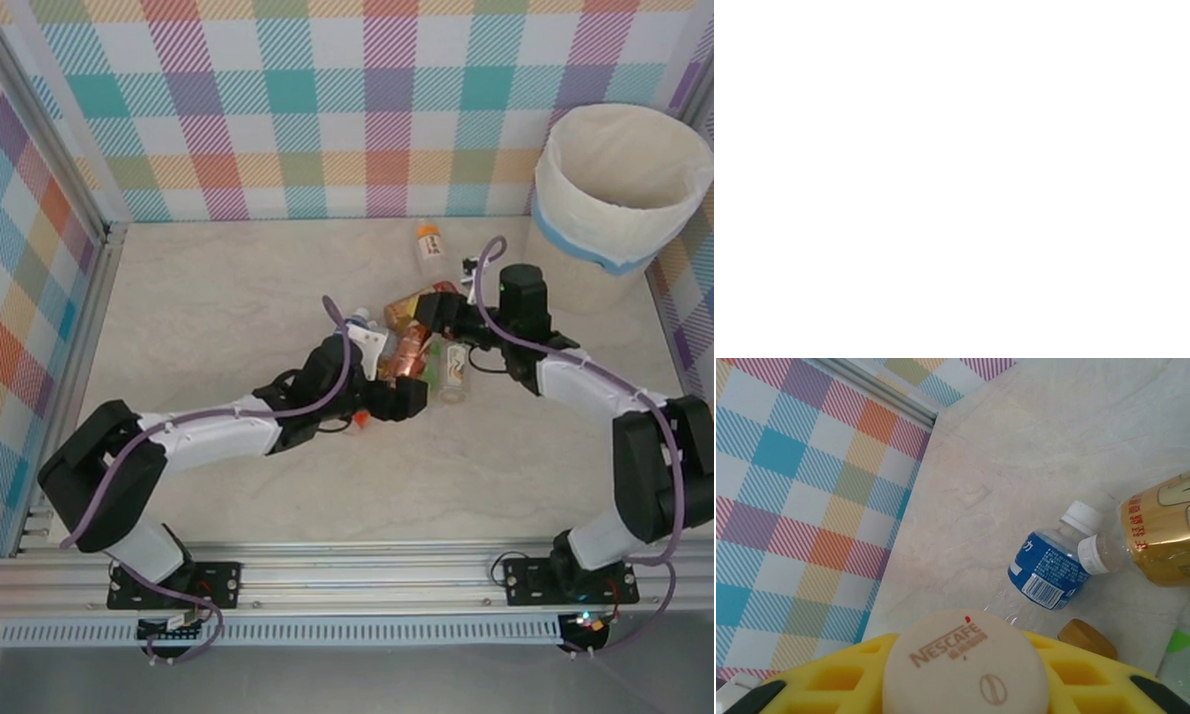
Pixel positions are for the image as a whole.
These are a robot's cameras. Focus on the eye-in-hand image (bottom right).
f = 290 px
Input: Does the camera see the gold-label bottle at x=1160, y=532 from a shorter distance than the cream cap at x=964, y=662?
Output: No.
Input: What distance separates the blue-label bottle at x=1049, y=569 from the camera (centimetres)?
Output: 23.4 centimetres.
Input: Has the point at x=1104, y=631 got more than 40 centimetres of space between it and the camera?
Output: No.
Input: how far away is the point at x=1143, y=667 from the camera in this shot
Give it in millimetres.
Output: 207 millimetres.
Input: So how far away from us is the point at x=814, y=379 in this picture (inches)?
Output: 26.3 inches.
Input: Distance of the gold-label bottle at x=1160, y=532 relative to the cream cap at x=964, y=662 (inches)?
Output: 6.3 inches.
